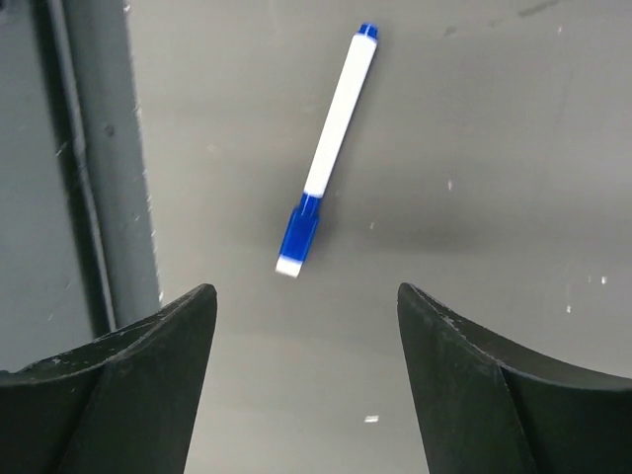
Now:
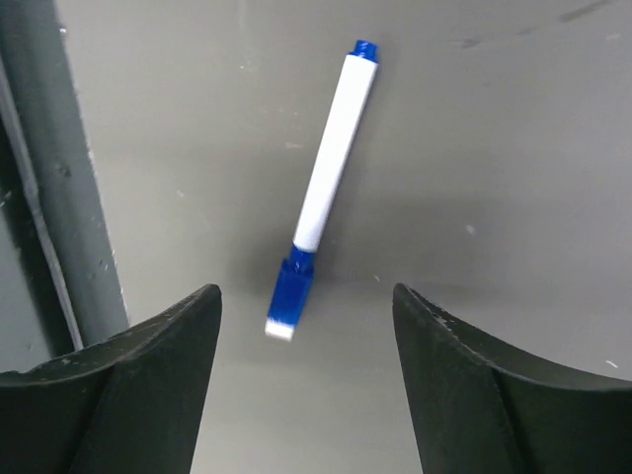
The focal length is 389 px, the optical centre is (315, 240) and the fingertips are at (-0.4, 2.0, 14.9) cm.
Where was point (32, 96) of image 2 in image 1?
[89, 64]
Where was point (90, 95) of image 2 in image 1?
[143, 62]
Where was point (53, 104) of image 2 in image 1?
[108, 71]
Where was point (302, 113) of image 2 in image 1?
[316, 82]
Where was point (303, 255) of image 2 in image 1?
[311, 200]
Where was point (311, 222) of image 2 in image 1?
[319, 173]
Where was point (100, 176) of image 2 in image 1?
[145, 130]
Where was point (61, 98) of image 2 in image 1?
[115, 67]
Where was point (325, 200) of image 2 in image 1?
[331, 156]
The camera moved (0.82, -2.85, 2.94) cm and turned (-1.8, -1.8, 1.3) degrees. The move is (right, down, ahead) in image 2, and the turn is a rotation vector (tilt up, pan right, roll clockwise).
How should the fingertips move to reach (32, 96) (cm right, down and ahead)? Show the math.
In image 1: (89, 64)
Lens distortion: small
Corrected for the turn = (89, 64) rotated by (1.8, 1.8, -1.3) degrees = (98, 57)
Shift in x = 98 - 32 = 66 px
Pixels from centre = 98 - 315 = -217 px
Depth = (focal length * move right - pixels from centre * move ahead) / shift = (389 * 0.82 - (-217) * 2.94) / 66 = (318.98 - (-637.98)) / 66 = 956.96 / 66 = 14.5 cm
Right of the camera ≈ -10.8 cm
Down from the camera ≈ -5.5 cm
From the fingertips = (right, down, depth) - fingertips = (-10.8, -5.5, 14.5) - (-0.4, 2.0, 14.9) = (-10.4, -7.5, -0.4) cm
Would closing now pinch that exact spot? no
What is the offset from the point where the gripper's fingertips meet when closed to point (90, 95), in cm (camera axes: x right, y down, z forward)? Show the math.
In image 1: (143, 62)
Lens distortion: small
Corrected for the turn = (143, 62) rotated by (1.8, 1.8, -1.3) degrees = (151, 53)
Shift in x = 151 - 90 = 61 px
Pixels from centre = 151 - 315 = -164 px
Depth = (focal length * move right - pixels from centre * move ahead) / shift = (389 * 0.82 - (-164) * 2.94) / 61 = (318.98 - (-482.16)) / 61 = 801.14 / 61 = 13.1 cm
Right of the camera ≈ -7.7 cm
Down from the camera ≈ -5.0 cm
From the fingertips = (right, down, depth) - fingertips = (-7.7, -5.0, 13.1) - (-0.4, 2.0, 14.9) = (-7.3, -7.0, -1.8) cm
Would closing now pinch that exact spot? no
